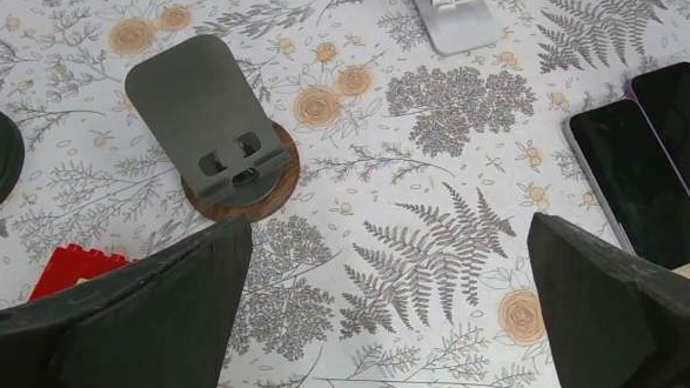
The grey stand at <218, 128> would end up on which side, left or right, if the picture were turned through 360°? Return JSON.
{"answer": "left"}
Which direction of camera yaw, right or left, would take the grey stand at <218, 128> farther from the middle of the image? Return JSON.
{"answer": "right"}
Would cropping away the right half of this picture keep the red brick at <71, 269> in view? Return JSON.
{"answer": "yes"}
